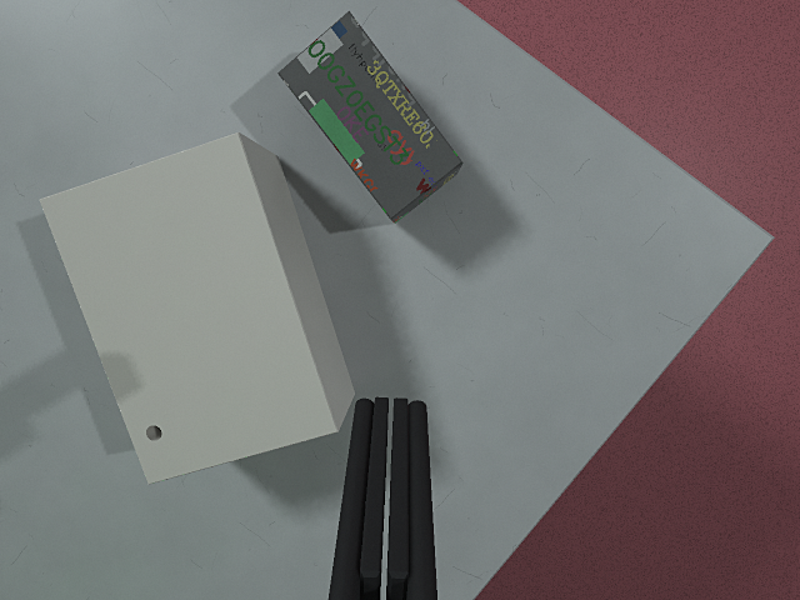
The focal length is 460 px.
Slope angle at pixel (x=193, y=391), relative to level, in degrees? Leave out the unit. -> 0
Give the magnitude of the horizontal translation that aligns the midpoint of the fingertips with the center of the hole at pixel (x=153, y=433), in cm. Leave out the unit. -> 12.9
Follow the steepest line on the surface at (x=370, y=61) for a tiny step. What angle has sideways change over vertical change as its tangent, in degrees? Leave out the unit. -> 90
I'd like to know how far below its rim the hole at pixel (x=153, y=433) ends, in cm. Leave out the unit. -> 0.9
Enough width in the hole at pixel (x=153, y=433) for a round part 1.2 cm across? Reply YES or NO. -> NO
